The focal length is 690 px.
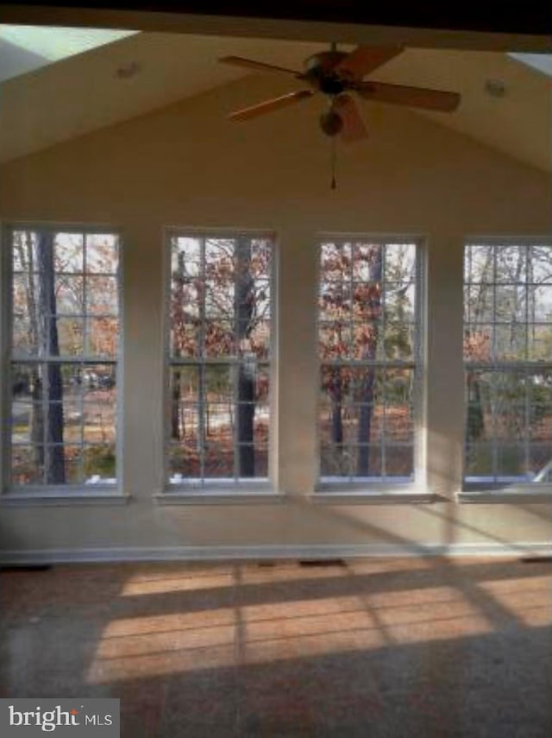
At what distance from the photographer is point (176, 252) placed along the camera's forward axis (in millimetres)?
5152

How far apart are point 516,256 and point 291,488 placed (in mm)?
2481

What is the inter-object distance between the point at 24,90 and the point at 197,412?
244 cm

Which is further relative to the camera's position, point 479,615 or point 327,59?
point 479,615

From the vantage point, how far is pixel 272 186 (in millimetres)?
5102

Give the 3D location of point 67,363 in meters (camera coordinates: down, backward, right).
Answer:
(-0.04, -5.09, -1.53)

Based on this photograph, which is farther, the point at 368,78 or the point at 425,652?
the point at 368,78

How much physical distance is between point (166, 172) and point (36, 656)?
10.8ft

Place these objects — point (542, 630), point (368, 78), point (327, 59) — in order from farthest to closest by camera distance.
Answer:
point (368, 78)
point (542, 630)
point (327, 59)

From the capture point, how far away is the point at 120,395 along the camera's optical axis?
199 inches

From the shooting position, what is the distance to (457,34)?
192cm

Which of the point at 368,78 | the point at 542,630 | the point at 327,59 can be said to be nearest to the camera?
the point at 327,59

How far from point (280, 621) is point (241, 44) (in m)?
3.52

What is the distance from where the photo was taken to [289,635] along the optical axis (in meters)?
3.68

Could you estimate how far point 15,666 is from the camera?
10.8 ft

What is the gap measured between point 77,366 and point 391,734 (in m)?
3.37

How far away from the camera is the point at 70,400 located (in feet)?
16.8

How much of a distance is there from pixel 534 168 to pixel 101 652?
4.43 metres

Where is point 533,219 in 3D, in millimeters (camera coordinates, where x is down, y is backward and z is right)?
(-1132, -5250, 1953)

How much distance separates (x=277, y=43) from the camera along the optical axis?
4.43 m

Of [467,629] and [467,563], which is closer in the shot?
[467,629]

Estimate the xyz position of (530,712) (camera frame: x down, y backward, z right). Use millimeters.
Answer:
(1449, -2922, 1076)

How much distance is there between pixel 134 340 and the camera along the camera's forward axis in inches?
198
